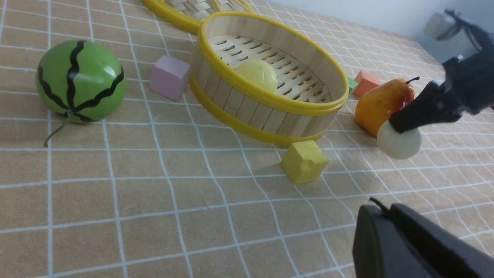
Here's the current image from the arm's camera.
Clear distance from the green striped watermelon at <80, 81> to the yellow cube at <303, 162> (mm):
183
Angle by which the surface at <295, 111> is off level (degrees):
86
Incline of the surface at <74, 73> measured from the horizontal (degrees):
45
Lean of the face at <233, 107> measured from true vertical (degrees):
2
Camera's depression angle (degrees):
38
